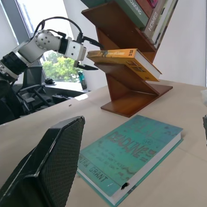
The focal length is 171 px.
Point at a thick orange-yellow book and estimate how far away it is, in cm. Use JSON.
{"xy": [121, 58], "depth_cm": 47.5}
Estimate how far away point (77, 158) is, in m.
0.090
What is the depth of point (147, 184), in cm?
33.2
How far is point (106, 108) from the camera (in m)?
0.659
